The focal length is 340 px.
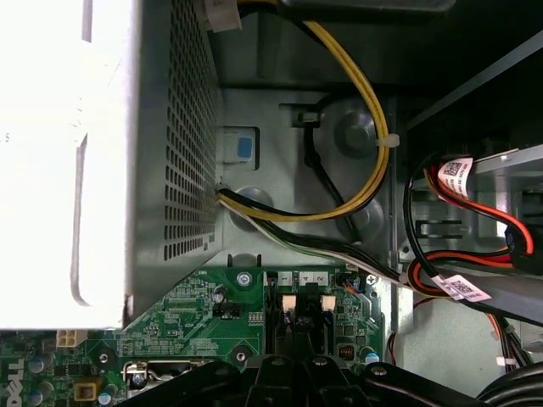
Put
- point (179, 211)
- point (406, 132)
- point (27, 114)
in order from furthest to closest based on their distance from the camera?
1. point (406, 132)
2. point (179, 211)
3. point (27, 114)

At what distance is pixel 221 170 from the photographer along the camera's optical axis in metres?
0.19

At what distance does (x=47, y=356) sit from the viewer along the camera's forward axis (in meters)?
0.18

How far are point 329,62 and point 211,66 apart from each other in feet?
0.21

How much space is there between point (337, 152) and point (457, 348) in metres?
0.15

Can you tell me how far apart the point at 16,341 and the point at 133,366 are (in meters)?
0.07

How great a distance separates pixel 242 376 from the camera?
0.10 metres

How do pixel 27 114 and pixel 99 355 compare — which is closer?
pixel 27 114

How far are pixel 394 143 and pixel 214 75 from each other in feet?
0.28

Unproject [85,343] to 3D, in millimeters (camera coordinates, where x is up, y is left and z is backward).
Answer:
(-75, 102, -183)

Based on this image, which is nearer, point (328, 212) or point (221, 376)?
point (221, 376)

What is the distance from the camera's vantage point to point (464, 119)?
0.481ft

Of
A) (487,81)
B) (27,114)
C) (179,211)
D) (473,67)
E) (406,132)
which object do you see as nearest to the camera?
(27,114)

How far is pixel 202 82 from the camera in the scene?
0.12 meters

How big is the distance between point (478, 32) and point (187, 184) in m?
0.13

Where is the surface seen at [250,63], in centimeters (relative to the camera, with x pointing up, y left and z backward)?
(7.6, 1.0, -17.5)

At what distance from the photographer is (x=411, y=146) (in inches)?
7.78

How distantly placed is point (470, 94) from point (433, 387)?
11.8 centimetres

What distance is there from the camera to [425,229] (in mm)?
202

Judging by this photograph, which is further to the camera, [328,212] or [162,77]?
[328,212]

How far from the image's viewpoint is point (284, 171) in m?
0.20

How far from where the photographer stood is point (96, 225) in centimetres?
4.9

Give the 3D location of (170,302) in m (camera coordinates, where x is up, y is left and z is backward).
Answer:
(-0.053, 0.056, -0.187)
